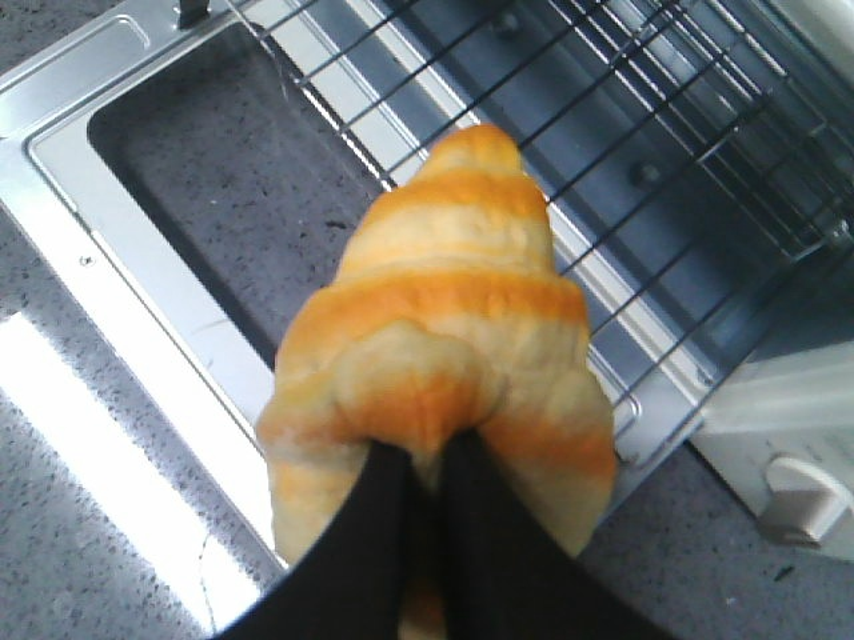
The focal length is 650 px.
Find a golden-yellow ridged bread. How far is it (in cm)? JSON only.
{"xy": [446, 327], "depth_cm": 12.2}
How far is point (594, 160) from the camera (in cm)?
29.3
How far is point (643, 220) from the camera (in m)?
0.289
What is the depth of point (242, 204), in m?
0.302
